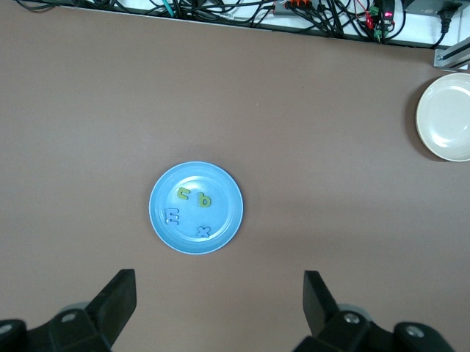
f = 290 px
The estimated depth of the blue plate from the camera is 628 mm.
Measured across, the blue plate comes to 201 mm.
